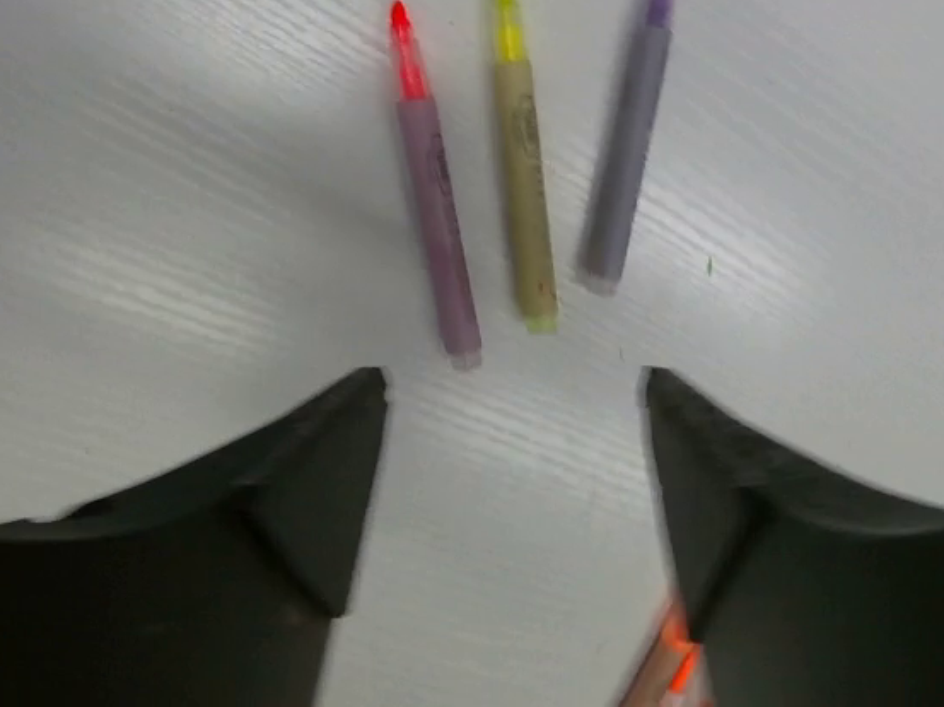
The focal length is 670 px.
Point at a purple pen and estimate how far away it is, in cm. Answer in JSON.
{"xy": [417, 108], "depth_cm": 18.3}
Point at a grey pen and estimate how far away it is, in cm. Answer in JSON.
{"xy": [629, 144], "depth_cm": 19.9}
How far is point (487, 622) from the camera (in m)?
0.242
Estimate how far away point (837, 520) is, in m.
0.065
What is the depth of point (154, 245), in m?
0.181
